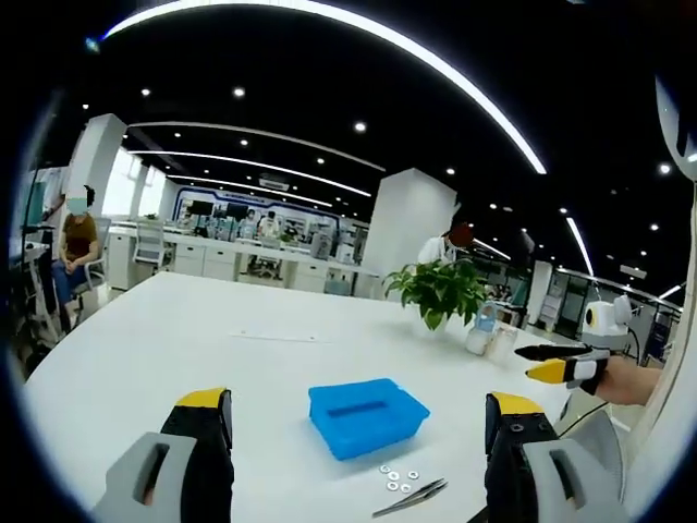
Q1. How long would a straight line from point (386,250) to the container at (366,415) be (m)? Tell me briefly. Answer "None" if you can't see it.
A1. Just about 3.04 metres.

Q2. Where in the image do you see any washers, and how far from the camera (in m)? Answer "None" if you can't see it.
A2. (393,475), 0.23 metres

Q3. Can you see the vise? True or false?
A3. false

